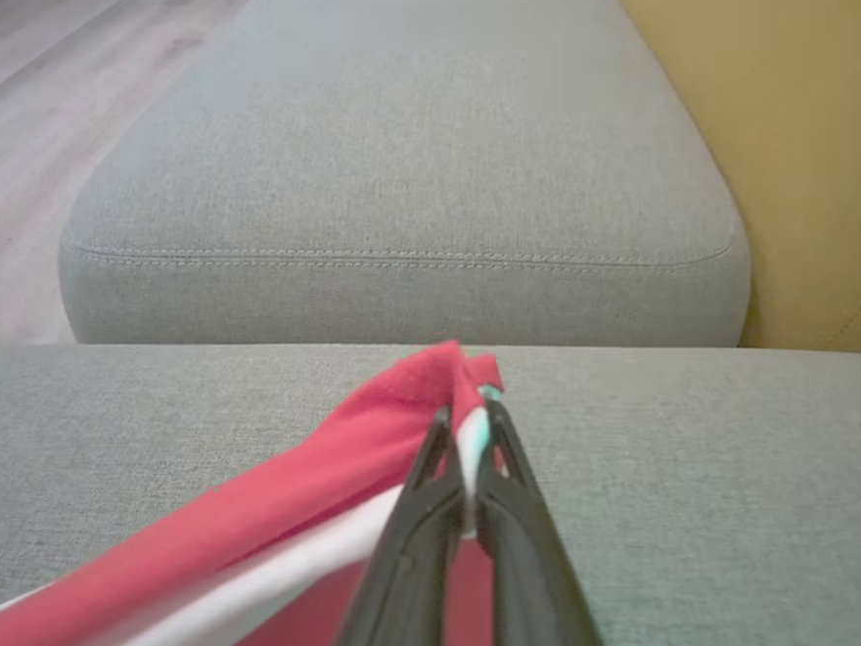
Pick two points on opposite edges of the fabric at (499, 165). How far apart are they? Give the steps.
Physical size ≈ 50.3 cm
Endpoints: (102, 163), (715, 167)
Size in pixels = √((715 - 102)² + (167 - 163)²) = 613 px
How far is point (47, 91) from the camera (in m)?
1.246
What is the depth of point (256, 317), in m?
0.350
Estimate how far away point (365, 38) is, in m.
0.476
